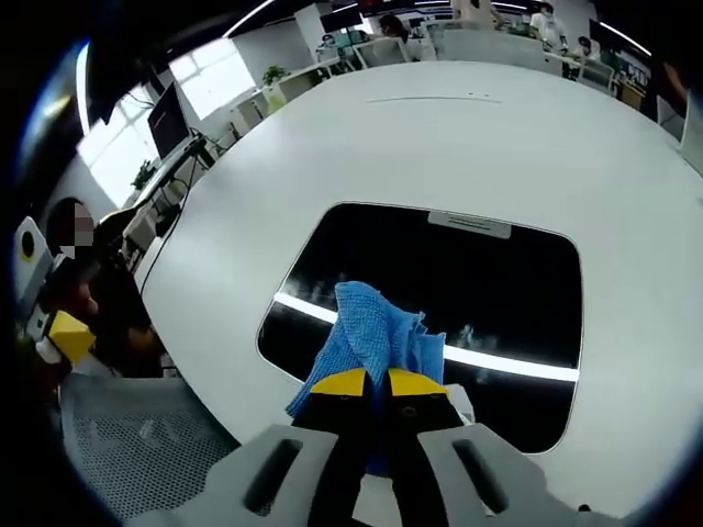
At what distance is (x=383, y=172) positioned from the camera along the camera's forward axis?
246mm

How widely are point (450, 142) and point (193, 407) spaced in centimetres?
42.4

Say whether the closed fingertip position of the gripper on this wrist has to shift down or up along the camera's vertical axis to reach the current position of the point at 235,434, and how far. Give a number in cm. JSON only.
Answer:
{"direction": "down", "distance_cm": 8.1}

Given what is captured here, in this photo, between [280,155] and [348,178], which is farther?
[280,155]

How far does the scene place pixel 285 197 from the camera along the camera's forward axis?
0.923 feet

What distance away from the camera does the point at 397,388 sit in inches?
3.31

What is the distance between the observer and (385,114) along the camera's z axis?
1.177ft

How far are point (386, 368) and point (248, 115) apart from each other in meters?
4.930

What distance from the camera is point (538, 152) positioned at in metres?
0.202

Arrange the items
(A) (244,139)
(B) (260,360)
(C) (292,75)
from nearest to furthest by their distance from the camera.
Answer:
(B) (260,360) < (A) (244,139) < (C) (292,75)

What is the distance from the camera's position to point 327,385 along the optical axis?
86 millimetres

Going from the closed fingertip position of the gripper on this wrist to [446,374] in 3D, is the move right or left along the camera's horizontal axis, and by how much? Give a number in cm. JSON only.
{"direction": "right", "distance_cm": 3.7}

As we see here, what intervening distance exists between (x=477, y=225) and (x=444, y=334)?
0.096 metres

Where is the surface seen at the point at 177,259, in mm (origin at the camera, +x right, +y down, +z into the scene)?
(-328, -13, 313)

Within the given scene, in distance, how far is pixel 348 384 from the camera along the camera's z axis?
0.087 meters

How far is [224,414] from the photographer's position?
142 mm

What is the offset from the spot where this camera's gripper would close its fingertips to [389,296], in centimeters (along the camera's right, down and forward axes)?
(0.7, -3.5, 2.9)

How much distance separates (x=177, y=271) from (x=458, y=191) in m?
0.413

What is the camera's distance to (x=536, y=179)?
180 mm

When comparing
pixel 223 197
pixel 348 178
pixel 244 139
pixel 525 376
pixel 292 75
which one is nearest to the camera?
pixel 525 376

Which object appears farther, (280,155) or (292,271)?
(280,155)

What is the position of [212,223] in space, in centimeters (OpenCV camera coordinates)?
(-25.1, -7.3, 32.3)

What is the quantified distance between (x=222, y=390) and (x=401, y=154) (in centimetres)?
32.1

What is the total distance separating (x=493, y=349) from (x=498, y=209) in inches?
4.87

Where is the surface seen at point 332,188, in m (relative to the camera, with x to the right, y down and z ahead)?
(-0.035, -0.092, 0.258)

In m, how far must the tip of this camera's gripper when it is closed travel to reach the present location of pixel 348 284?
0.049

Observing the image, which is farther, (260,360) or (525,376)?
(260,360)
